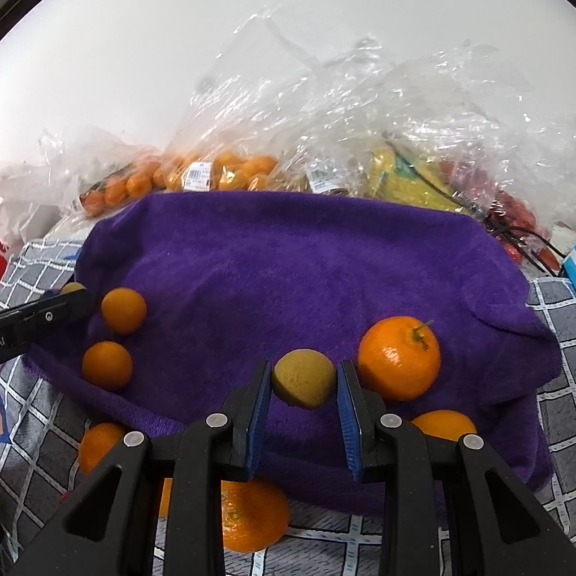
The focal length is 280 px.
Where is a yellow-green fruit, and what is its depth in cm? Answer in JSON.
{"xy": [304, 376], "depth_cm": 10.6}
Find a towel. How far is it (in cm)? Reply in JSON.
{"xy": [242, 277], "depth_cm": 20.7}
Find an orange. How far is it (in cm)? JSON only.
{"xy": [399, 352], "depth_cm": 12.1}
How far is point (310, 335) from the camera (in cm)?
17.0
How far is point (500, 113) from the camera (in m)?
0.231
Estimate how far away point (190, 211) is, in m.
0.246
